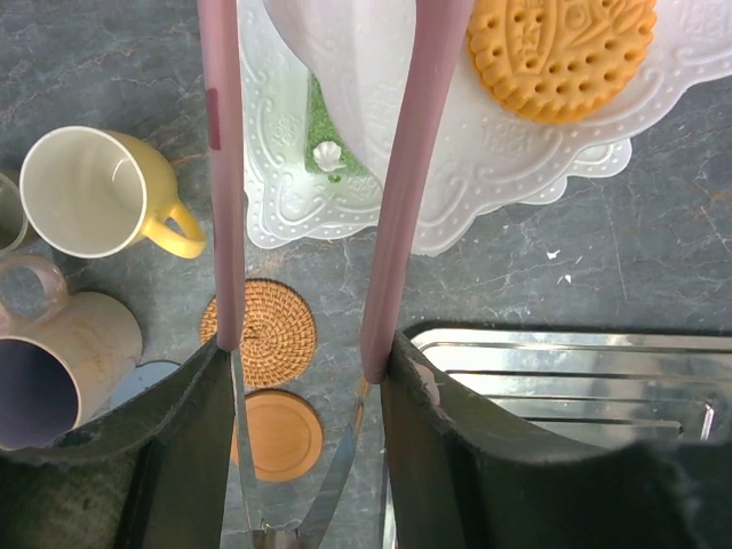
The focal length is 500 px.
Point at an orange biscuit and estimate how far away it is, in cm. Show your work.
Position in the image: (561, 52)
Edges: (471, 62), (642, 62)
Apparent size = 642 - 471 = 171 px
Actual size ~ 4.3 cm
Depth = focal length * actual size / apparent size = 500 * 4.3 / 171 = 12.6 cm
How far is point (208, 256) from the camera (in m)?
0.416
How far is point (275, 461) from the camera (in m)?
0.452
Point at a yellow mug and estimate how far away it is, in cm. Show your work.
Position in the image: (92, 206)
Edges: (20, 192), (177, 192)
Apparent size = 177 - 20 = 157 px
Actual size ~ 10.1 cm
Depth = focal length * actual size / apparent size = 500 * 10.1 / 157 = 32.2 cm
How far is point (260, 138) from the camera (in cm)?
25.1
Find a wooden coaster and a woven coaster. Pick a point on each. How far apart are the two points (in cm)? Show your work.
Wooden coaster: pixel (280, 435), depth ~ 44.6 cm
Woven coaster: pixel (263, 334), depth ~ 42.5 cm
Offset in the image plane ~ 9.4 cm
Depth offset = 44.6 - 42.5 = 2.1 cm
Total distance = sqrt(offset in the image plane**2 + depth offset**2) = sqrt(9.4**2 + 2.1**2) = 9.6 cm
